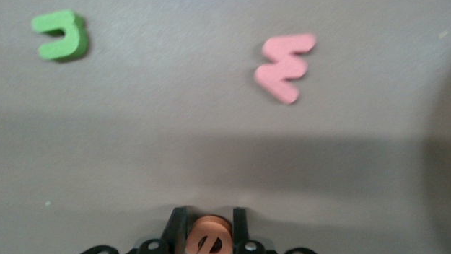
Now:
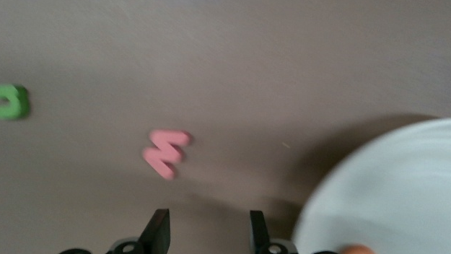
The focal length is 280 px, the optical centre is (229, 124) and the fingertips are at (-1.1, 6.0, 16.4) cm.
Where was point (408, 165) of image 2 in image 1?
out of view
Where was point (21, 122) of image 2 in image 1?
[78, 62]
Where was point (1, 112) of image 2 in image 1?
[57, 50]
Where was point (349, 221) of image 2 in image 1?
out of view
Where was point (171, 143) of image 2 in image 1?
[295, 52]
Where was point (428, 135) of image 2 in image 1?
out of view
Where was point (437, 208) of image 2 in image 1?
out of view
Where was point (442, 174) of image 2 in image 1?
out of view
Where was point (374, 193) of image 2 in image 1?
out of view
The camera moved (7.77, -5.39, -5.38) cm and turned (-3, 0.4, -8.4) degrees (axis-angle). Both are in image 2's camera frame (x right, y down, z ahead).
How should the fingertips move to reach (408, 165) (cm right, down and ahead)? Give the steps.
Match in image 1: out of view, so can't triangulate
Depth by eye ≈ 18.3 cm
Right of the camera ≈ 11.9 cm
Down from the camera ≈ 2.7 cm
Offset = (right, down, depth) − fingertips = (11.9, 2.7, 18.3) − (-1.1, 6.0, 16.4) = (13.0, -3.3, 1.9) cm
Would closing now pinch that exact spot? no
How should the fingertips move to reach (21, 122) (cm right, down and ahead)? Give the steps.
Match in image 1: (78, 62)
Lens distortion: small
Without the rotation = (78, 62) rotated by (3, -0.4, 8.4) degrees = (85, 24)
Shift in y = 24 − 122 = -98 px
Pixels from centre = 24 − 124 = -100 px
Depth = (focal length × move down − pixels from centre × move ahead) / shift = (280 × (-5.39) − (-100) × (-5.38)) / (-98) = (-1509.2 − 538) / (-98) = -2047.2 / (-98) = 20.9 cm
Right of the camera ≈ -15.7 cm
Down from the camera ≈ -0.2 cm
Offset = (right, down, depth) − fingertips = (-15.7, -0.2, 20.9) − (-1.1, 6.0, 16.4) = (-14.6, -6.2, 4.5) cm
Would closing now pinch that exact spot? no
